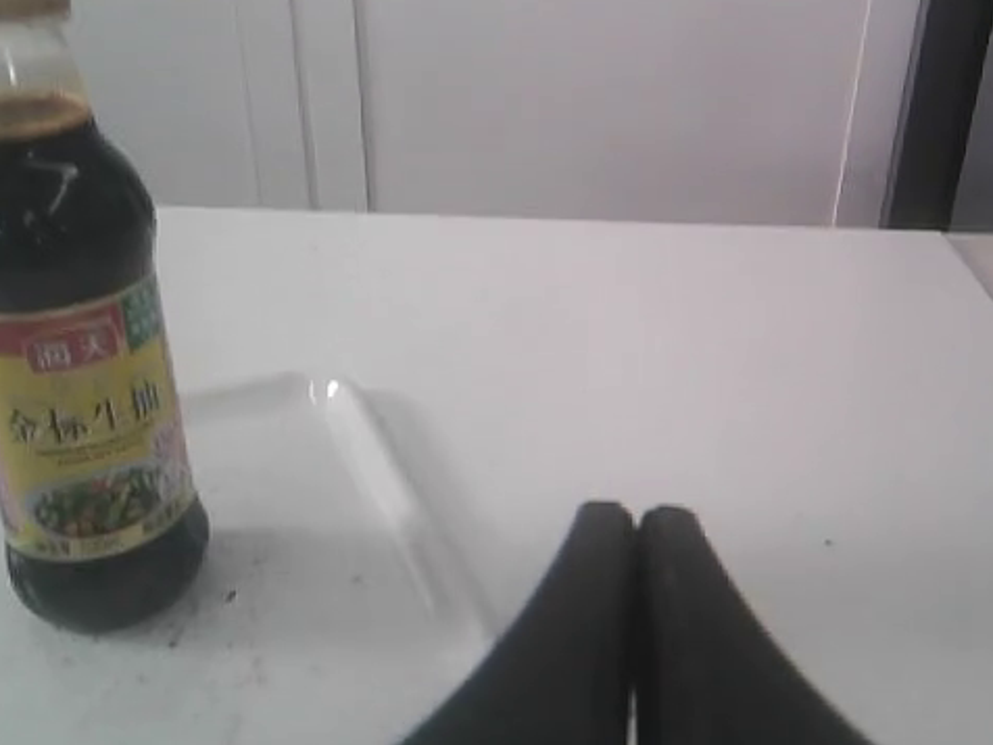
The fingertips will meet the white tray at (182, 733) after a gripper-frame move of 14.5 centimeters left, 17.6 centimeters down and 16.9 centimeters forward.
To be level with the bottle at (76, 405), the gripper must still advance 20.4 centimeters.
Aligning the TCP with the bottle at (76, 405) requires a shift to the left.
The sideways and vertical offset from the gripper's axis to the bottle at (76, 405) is 17.8 centimeters left and 7.5 centimeters down.
